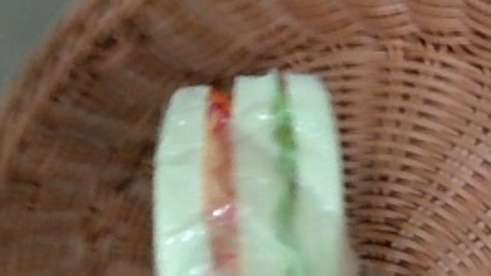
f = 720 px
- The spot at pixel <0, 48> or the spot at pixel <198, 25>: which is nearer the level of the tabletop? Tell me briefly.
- The one that's lower is the spot at pixel <0, 48>.
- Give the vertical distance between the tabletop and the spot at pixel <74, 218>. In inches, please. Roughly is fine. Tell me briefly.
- Measured up from the tabletop, the spot at pixel <74, 218> is at 1 in.
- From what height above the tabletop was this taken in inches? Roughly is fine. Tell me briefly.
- The camera is 11 in above the tabletop.
